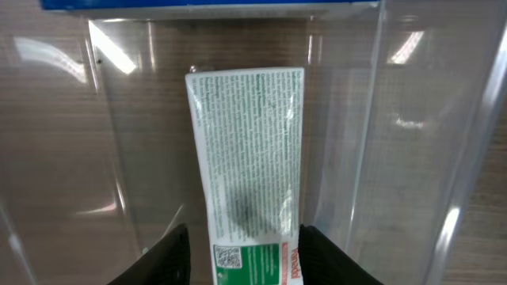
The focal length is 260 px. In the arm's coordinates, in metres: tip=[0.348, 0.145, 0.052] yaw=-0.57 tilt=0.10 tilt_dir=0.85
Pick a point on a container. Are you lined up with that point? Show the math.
Container: pixel (402, 58)
Where the gripper would land: (250, 195)
Gap right in the image ≈ 0.080 m
Gap up in the image ≈ 0.062 m
Image right, in the arm's axes = (cos(yaw), sin(yaw)) = (cos(-0.57), sin(-0.57)) = (0.842, -0.540)
Image up, in the arm's axes = (-sin(yaw), cos(yaw)) = (0.540, 0.842)
Move = gap right × image right + gap up × image up = 0.080 × (0.842, -0.540) + 0.062 × (0.540, 0.842) = (0.101, 0.009) m
Target = tip + move = (0.348, 0.145) + (0.101, 0.009) = (0.449, 0.154) m
Length of the move = √(0.101² + 0.009²) = 0.101 m
Lined up (within 0.02 m)? 0.101 ≥ 0.02, so no
